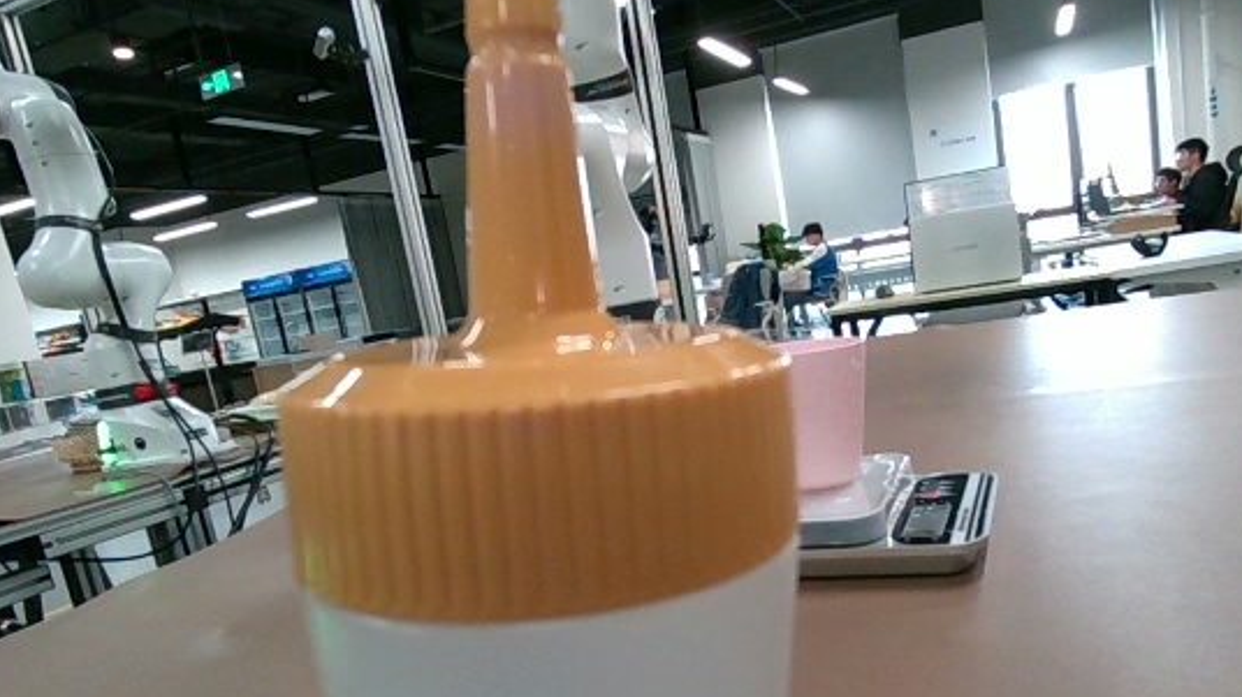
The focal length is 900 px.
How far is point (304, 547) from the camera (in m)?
0.081
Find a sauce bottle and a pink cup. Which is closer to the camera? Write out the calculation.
Sauce bottle: at (543, 654), depth ≈ 7.4 cm
Pink cup: at (828, 417), depth ≈ 51.7 cm
Comparison: 7.4 < 51.7
Answer: sauce bottle
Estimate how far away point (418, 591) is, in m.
0.074
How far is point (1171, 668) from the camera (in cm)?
34.2
